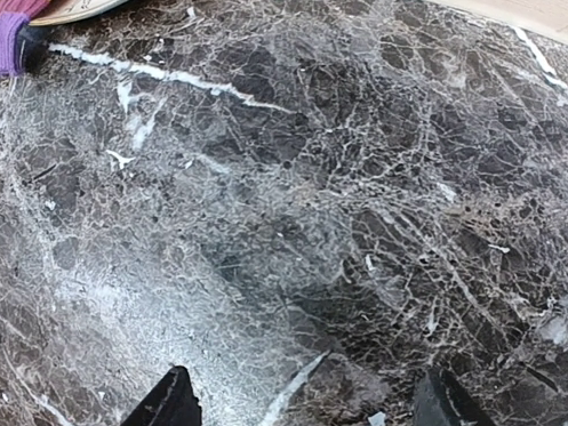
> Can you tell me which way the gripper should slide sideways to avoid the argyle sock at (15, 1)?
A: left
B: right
B
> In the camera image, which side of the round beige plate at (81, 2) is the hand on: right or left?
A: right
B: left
A
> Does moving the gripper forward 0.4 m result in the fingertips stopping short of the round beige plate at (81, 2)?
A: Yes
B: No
B
